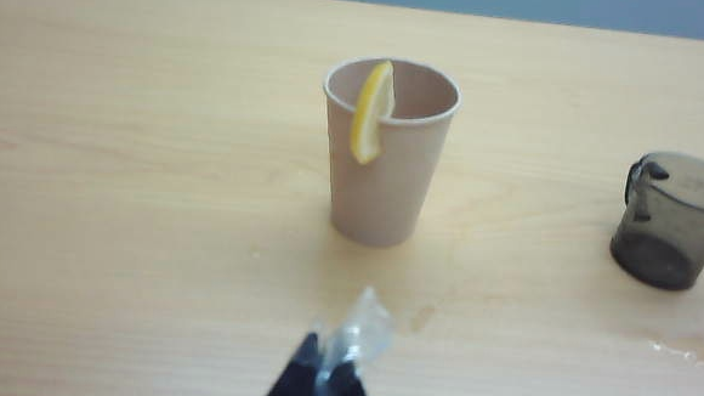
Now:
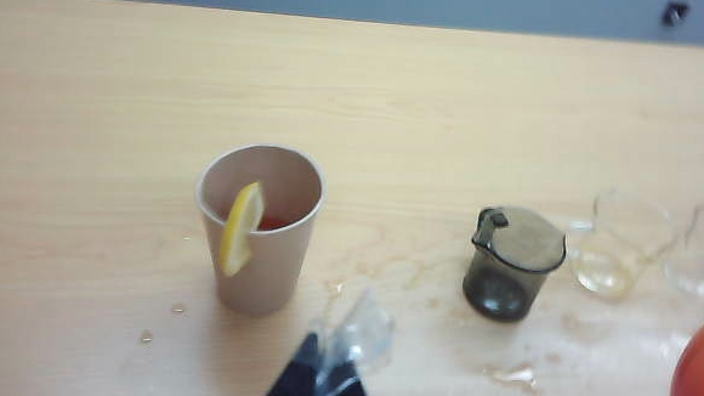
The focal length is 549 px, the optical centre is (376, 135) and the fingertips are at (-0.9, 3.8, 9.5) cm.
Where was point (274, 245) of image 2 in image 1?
[404, 149]
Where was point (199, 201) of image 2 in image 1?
[325, 91]
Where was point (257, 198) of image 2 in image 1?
[391, 81]
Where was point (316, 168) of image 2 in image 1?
[450, 81]
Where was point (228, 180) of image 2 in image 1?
[356, 83]
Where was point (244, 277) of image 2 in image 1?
[366, 190]
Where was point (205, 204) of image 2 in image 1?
[333, 92]
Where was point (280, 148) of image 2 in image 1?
[408, 62]
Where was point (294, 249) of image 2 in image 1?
[423, 163]
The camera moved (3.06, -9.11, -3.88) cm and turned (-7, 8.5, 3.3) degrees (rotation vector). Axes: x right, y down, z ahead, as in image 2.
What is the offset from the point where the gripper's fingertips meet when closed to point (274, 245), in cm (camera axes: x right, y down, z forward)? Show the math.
Match in image 1: (404, 149)
Lens distortion: small
With the camera's turn undone = (404, 149) rotated by (7, -8.5, -3.3) degrees = (321, 82)
Disparity in y = 82 - 245 = -163 px
Pixels from centre = 82 - 135 = -53 px
Depth = (focal length * move down - pixels from centre * move ahead) / disparity = (549 * (-9.11) - (-53) * (-3.88)) / (-163) = (-5001.39 - 205.64) / (-163) = -5207.03 / (-163) = 31.9 cm
Right of the camera = (x - centre x) * depth / focal length = (274 - 376) * 31.9 / 549 = -5.9 cm
Down from the camera = (y - centre y) * depth / focal length = (245 - 135) * 31.9 / 549 = 6.4 cm
Offset = (right, down, depth) - fingertips = (-5.9, 6.4, 31.9) - (-0.9, 3.8, 9.5) = (-5.0, 2.6, 22.4) cm
Is that point where the fingertips would close? no
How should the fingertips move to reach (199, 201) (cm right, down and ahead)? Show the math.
Match in image 1: (325, 91)
Lens distortion: small
With the camera's turn undone = (325, 91) rotated by (7, -8.5, -3.3) degrees = (235, 26)
Disparity in y = 26 - 201 = -175 px
Pixels from centre = 26 - 135 = -109 px
Depth = (focal length * move down - pixels from centre * move ahead) / disparity = (549 * (-9.11) - (-109) * (-3.88)) / (-175) = (-5001.39 - 422.92) / (-175) = -5424.31 / (-175) = 31.0 cm
Right of the camera = (x - centre x) * depth / focal length = (199 - 376) * 31.0 / 549 = -10.0 cm
Down from the camera = (y - centre y) * depth / focal length = (201 - 135) * 31.0 / 549 = 3.7 cm
Offset = (right, down, depth) - fingertips = (-10.0, 3.7, 31.0) - (-0.9, 3.8, 9.5) = (-9.1, -0.1, 21.5) cm
Is that point where the fingertips would close? no
